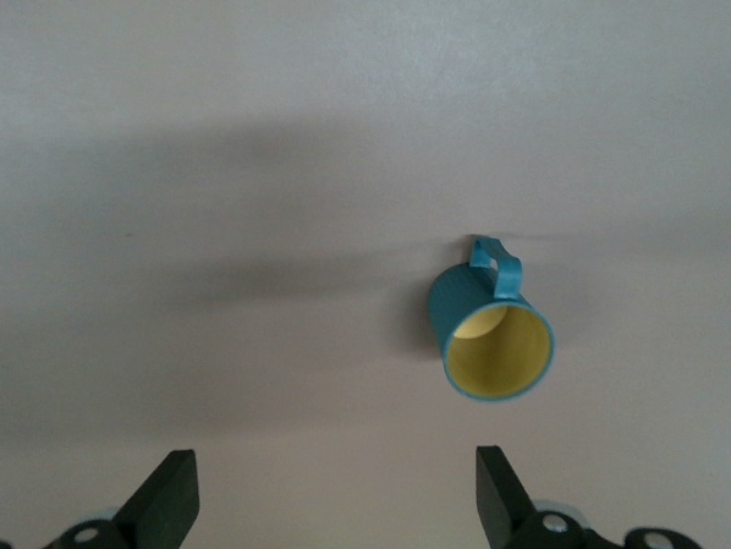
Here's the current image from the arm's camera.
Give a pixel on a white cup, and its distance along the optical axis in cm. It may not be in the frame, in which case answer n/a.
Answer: n/a
